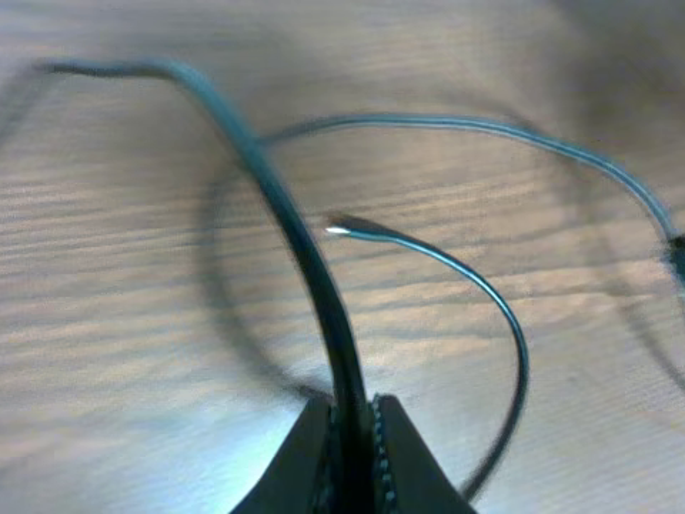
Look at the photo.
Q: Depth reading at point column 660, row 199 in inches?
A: Looking through the camera, point column 660, row 199 is about 11.1 inches away.
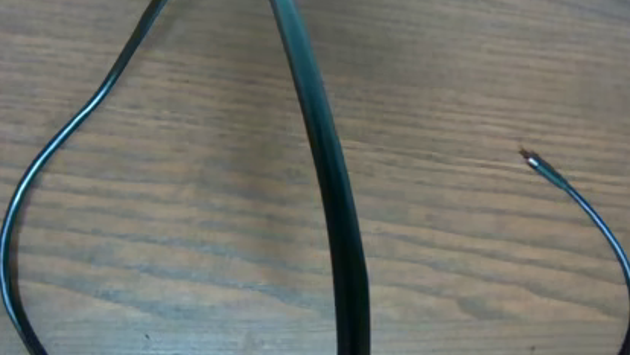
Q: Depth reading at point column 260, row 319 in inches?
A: Looking through the camera, point column 260, row 319 is about 10.3 inches away.
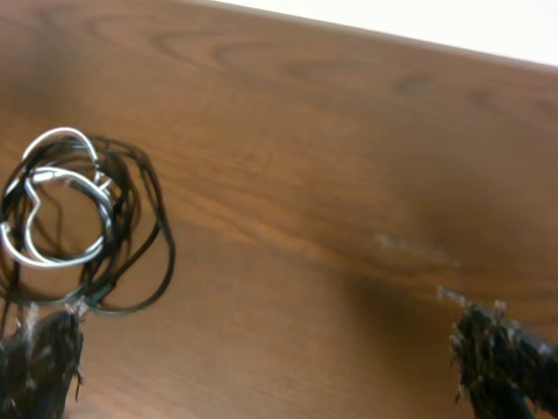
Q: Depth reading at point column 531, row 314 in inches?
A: Looking through the camera, point column 531, row 314 is about 13.3 inches away.
